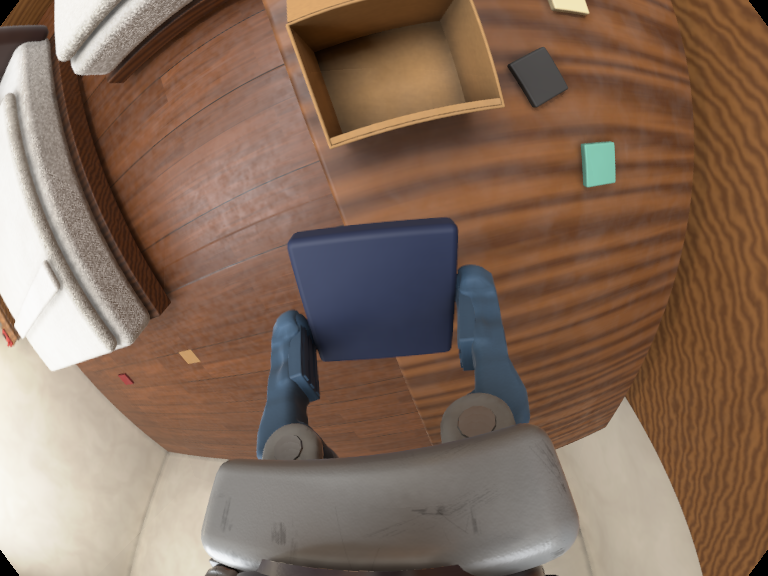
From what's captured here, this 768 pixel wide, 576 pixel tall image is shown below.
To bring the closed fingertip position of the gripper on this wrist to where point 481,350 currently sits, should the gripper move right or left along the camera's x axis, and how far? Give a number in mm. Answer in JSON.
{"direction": "right", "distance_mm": 30}

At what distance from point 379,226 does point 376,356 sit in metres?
0.06

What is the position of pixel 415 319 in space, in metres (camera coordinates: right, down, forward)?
(0.013, 0.013, 0.113)

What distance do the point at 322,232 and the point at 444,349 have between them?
2.88 inches

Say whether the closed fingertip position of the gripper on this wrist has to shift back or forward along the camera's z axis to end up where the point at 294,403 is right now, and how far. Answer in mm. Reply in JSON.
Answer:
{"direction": "back", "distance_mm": 39}

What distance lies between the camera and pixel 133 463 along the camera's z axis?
204.0cm

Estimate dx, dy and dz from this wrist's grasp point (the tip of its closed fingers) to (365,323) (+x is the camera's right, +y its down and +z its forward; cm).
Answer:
(-0.6, 0.5, -0.9)

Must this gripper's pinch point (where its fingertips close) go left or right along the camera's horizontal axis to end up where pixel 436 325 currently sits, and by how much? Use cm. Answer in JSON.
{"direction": "right", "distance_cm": 2.3}

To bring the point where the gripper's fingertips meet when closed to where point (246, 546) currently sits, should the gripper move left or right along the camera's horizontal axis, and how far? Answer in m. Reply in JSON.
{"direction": "left", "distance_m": 0.024}

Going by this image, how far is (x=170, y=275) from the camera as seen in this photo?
3.953 ft

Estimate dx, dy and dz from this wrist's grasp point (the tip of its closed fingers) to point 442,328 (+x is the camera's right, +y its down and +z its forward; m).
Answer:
(0.026, 0.008, -0.007)

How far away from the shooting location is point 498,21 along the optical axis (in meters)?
0.20

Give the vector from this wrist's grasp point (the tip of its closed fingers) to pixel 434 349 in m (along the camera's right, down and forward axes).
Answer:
(0.024, 0.018, 0.000)

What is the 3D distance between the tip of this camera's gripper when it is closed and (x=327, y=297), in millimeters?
27

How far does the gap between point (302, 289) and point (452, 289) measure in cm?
5.8

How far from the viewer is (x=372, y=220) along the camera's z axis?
33.8 centimetres

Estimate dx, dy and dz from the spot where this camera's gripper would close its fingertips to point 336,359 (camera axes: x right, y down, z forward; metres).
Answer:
(-0.020, 0.024, 0.002)

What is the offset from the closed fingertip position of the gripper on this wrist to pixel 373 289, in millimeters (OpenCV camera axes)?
(-3, -9, -18)

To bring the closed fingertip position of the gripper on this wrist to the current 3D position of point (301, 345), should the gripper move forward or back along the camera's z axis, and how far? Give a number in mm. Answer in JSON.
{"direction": "back", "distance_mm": 19}

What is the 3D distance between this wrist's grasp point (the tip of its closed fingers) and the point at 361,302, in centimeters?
1.7
